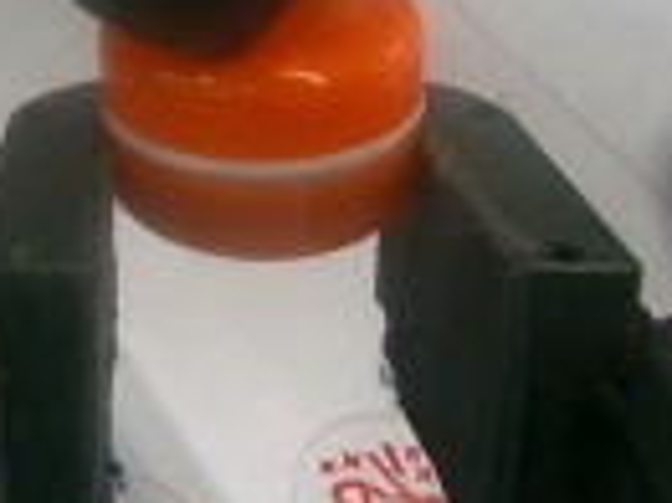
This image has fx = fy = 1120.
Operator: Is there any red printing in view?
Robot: Yes, there is red printing near the bottom.
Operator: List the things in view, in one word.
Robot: Gripper
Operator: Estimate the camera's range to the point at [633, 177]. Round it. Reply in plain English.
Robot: 19 cm or so.
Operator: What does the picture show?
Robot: A shiny orange rounded object with a pale band sits between two dark gripper jaws, above a white surface with red printing.
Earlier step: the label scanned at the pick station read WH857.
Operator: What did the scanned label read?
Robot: The scanned label read WH857.
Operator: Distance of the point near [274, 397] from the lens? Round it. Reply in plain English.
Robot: Its depth is about 16 cm.
